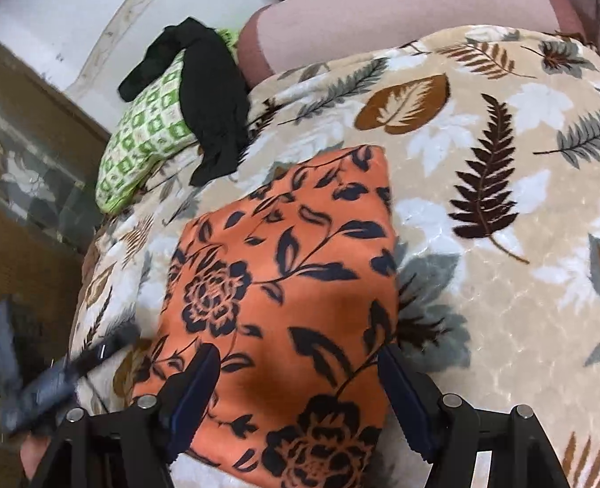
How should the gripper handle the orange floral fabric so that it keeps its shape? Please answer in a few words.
Grip gently, supporting the layers together.
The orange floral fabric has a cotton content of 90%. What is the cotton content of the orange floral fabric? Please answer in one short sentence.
The cotton content of the orange floral fabric is 90%.
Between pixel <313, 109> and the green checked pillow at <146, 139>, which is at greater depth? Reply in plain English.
It would be the green checked pillow at <146, 139>.
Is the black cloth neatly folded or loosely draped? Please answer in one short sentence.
The black cloth is loosely draped.
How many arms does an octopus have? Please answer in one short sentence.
An octopus has eight arms.
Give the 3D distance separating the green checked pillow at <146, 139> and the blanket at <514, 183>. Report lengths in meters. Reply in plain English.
Around 0.645 metres.
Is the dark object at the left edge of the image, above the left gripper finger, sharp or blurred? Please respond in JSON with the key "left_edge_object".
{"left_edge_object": "blurred"}
